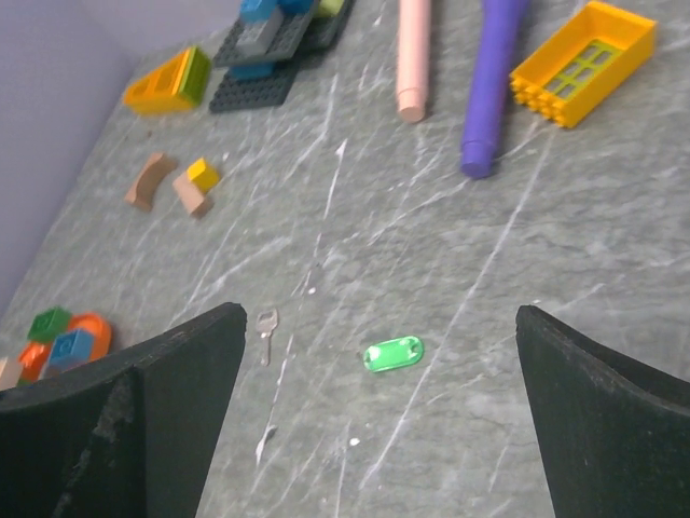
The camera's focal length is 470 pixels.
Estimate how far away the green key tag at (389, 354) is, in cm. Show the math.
Real size ~ 4.9 cm
Edges: (364, 360), (423, 347)
Apparent size = sqrt((423 - 364)**2 + (360 - 347)**2) = 60 px
Distance from the camera = focal length * real size / apparent size = 470 * 4.9 / 60 = 38.4 cm
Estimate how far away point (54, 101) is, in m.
0.745
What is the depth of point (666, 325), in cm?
29.9
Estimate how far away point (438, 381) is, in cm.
34.6
